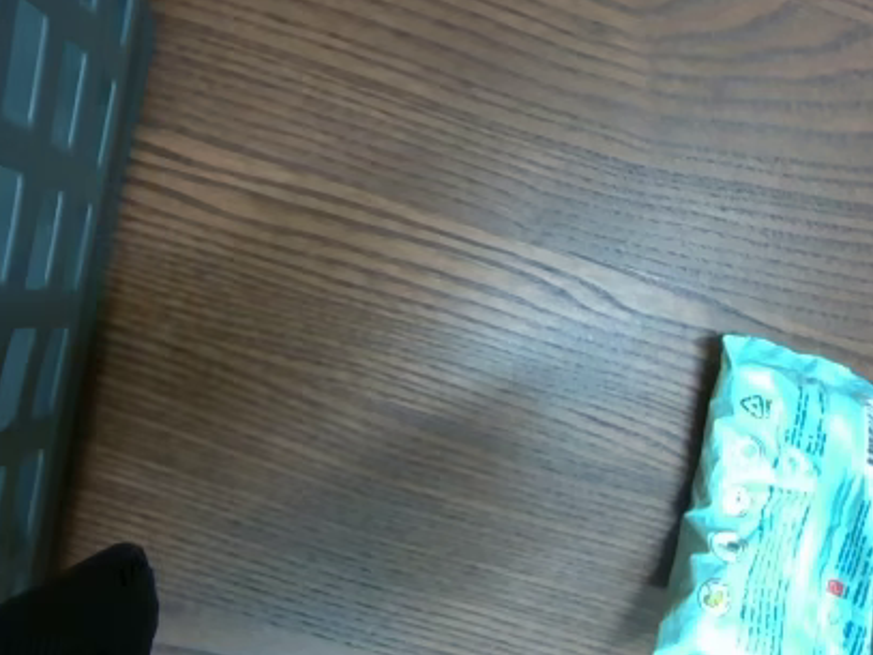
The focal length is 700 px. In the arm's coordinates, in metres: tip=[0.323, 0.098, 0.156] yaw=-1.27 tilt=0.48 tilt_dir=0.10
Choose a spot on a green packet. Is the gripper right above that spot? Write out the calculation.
Green packet: at (811, 437)
Where the gripper would land: (461, 433)
Error right in the image ≈ 0.125 m
Error up in the image ≈ 0.002 m
Image right, in the arm's axes = (cos(yaw), sin(yaw)) = (cos(-1.27), sin(-1.27)) = (0.296, -0.955)
Image up, in the arm's axes = (-sin(yaw), cos(yaw)) = (0.955, 0.296)
Move = error right × image right + error up × image up = 0.125 × (0.296, -0.955) + 0.002 × (0.955, 0.296) = (0.039, -0.119) m
New position = tip + move = (0.323, 0.098) + (0.039, -0.119) = (0.362, -0.021) m
Distance to move = √(0.039² + (-0.119)²) = 0.125 m
Lined up (within 0.02 m)? 0.125 ≥ 0.02, so no
